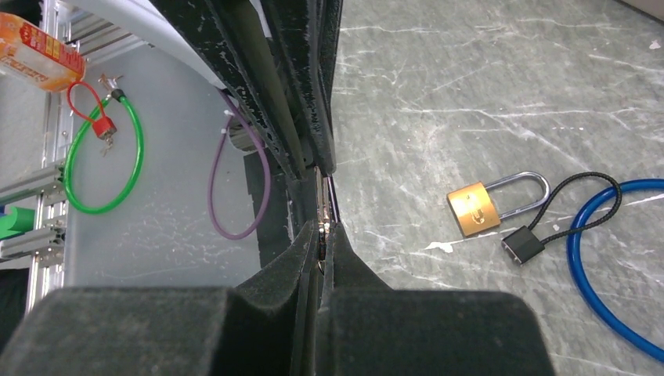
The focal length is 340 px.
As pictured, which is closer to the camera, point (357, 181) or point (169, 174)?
point (357, 181)

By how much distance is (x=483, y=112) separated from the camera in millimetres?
454

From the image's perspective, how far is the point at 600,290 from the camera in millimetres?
370

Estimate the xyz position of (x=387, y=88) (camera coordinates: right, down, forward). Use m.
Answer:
(0.074, -0.145, 0.504)

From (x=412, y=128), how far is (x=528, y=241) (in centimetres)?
20.5

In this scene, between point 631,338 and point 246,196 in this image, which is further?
point 246,196

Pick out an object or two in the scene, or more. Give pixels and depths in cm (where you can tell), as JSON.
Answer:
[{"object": "marble worktop", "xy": [485, 94], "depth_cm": 46.0}, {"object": "blue cable", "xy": [574, 258]}, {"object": "small key", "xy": [322, 204]}, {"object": "brass padlock", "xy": [473, 208], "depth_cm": 41.4}]

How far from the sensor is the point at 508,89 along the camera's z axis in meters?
0.452

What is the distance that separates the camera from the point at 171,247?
21.26 inches

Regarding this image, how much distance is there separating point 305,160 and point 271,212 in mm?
382

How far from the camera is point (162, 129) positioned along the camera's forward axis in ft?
1.989

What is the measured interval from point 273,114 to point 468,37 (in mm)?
471

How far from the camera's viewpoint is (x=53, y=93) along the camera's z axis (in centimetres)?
72.9

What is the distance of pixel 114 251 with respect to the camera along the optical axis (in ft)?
1.874

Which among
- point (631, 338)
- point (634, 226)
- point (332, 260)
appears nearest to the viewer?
point (332, 260)

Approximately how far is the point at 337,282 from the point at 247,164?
0.479 metres

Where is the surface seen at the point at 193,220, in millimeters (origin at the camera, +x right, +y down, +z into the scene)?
(-231, 54, 540)

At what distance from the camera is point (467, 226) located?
0.412m
